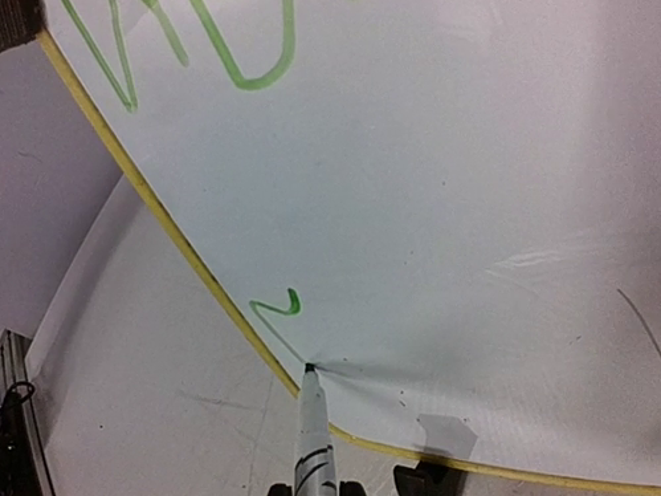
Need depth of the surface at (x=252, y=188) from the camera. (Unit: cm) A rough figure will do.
10cm
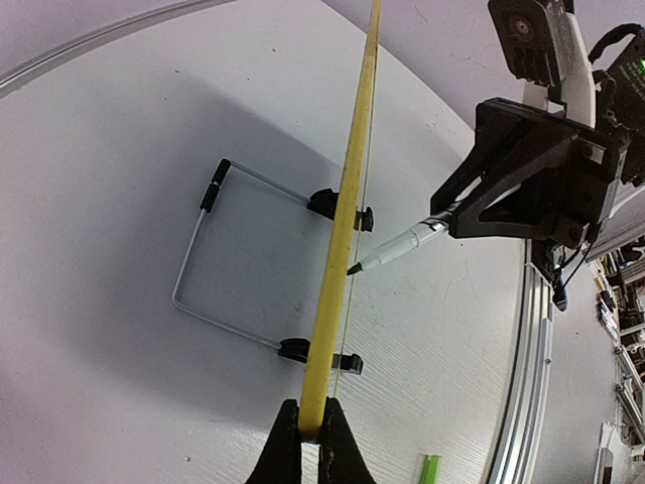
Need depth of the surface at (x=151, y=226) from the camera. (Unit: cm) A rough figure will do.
27cm
